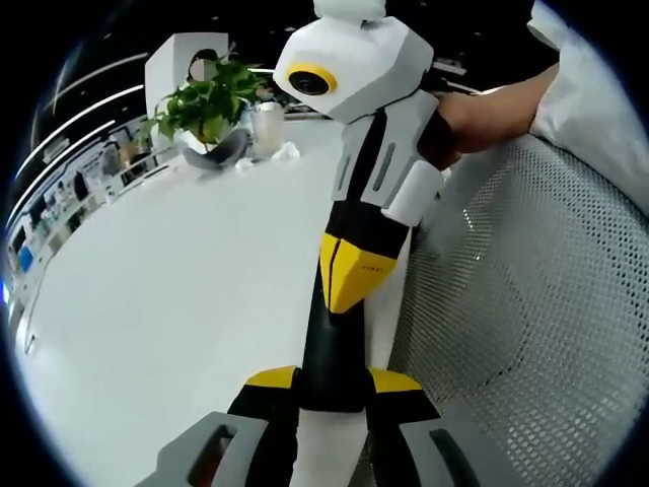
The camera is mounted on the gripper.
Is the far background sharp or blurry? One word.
Blurry
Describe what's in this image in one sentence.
A fisheye view over a white tabletop shows a hand holding a white, black and yellow gripper-like device beside a grey mesh container, with a potted plant and a cluttered room behind.
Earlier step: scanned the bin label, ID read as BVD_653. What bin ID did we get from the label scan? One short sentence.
The bin ID was BVD_653.
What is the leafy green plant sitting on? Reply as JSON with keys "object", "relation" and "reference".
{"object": "potted plant", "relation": "on", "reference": "white table"}
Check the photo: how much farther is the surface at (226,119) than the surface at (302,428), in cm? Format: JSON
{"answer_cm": 31.2}
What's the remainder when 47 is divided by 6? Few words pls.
The remainder is 5
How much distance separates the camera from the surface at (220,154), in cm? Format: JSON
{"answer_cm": 46.1}
